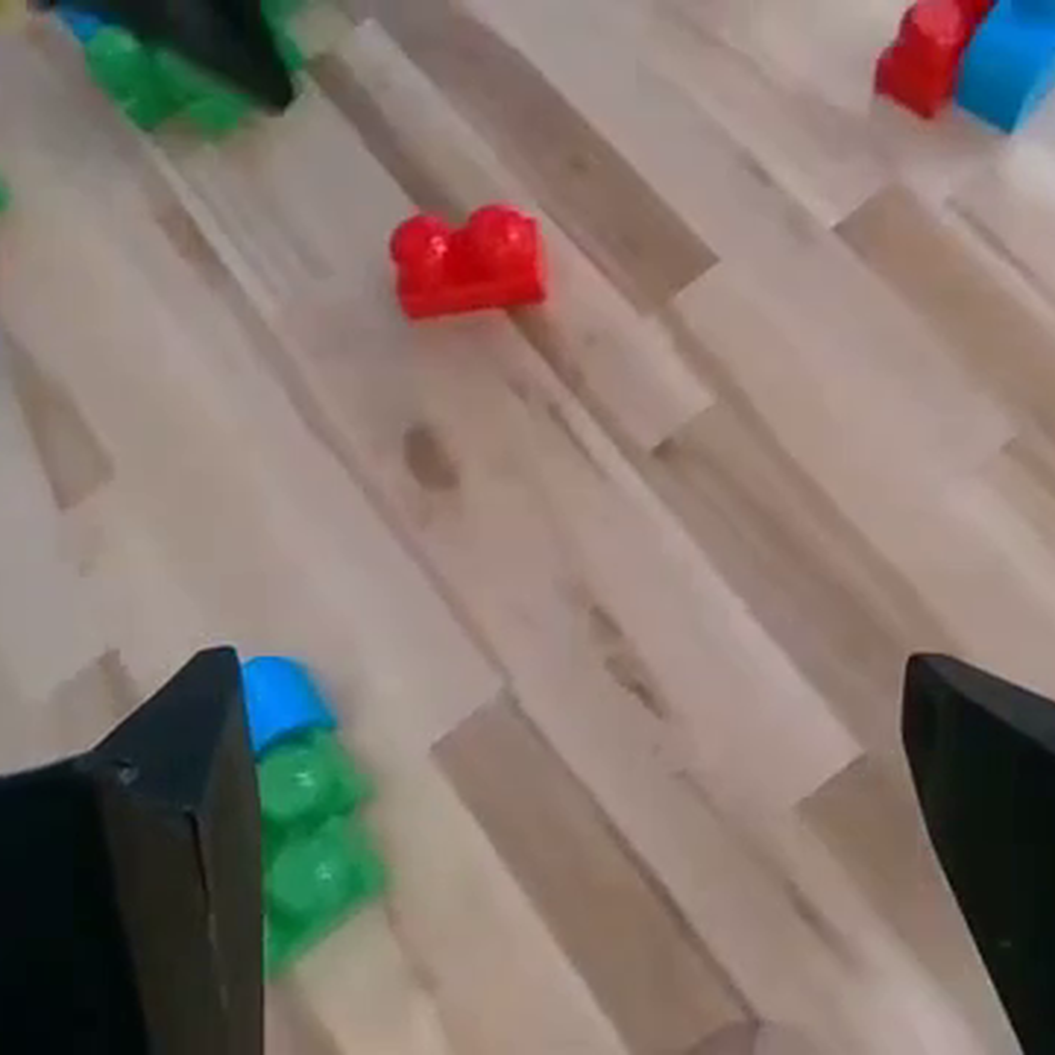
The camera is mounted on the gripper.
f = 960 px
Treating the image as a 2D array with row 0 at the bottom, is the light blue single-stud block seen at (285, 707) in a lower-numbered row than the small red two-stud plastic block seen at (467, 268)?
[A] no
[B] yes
B
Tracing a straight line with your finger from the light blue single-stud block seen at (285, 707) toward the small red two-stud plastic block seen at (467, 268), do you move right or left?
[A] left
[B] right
B
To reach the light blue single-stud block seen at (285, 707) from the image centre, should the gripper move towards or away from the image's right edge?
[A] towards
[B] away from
B
